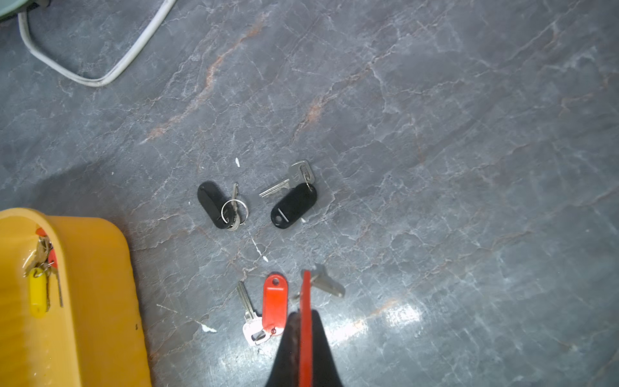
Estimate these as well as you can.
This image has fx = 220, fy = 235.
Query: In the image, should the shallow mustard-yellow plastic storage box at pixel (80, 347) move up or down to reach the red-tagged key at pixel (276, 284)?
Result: up
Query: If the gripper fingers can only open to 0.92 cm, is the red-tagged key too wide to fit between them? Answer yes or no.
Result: yes
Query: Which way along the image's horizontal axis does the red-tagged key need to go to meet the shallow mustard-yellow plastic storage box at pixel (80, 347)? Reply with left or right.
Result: left
